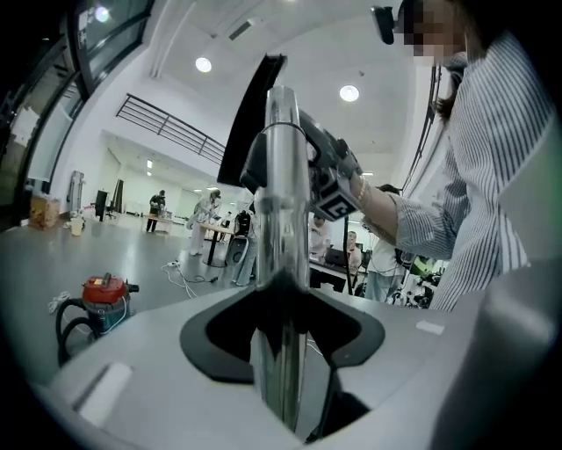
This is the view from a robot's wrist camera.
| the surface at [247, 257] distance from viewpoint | 200 cm |
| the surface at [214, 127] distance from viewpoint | 410 cm |
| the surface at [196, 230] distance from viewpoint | 269 cm |
